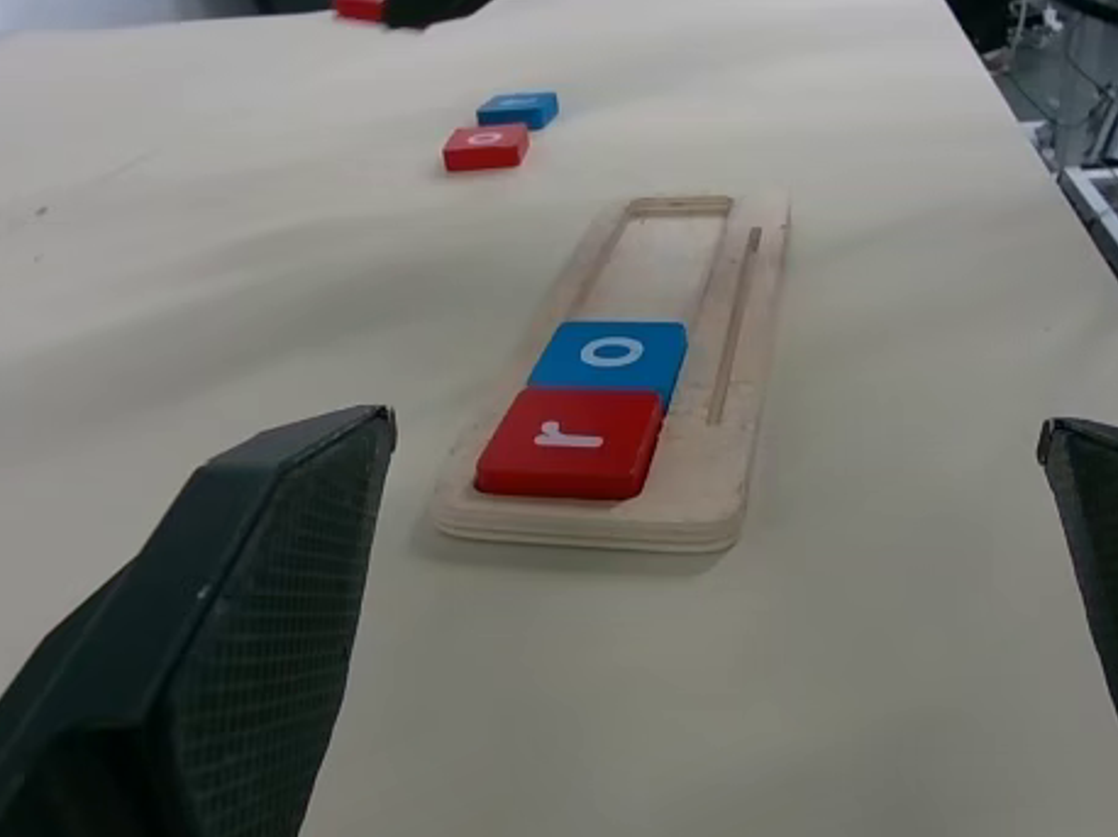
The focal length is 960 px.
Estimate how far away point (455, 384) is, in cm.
24.2
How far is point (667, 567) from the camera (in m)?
0.179
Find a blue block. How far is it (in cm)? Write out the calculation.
Pixel: (518, 106)
Endpoints: (477, 111), (557, 111)
Size in pixels = 557 - 477 = 80 px
Actual size: about 3.9 cm
Distance from the camera = focal length * actual size / size in pixels = 960 * 3.9 / 80 = 46.8 cm
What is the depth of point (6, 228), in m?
0.395
